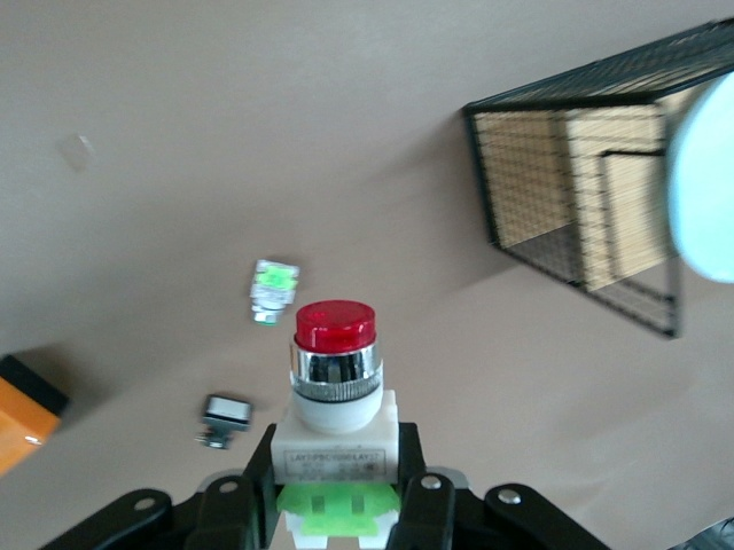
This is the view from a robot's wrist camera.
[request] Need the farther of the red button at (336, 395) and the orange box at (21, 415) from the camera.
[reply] orange box
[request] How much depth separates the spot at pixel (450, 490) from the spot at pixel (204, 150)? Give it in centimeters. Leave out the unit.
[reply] 29.5
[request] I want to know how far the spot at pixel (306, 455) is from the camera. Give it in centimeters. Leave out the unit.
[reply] 13.2
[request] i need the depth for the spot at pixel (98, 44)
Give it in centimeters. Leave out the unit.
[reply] 36.3
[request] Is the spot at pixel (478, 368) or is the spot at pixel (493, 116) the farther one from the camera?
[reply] spot at pixel (478, 368)
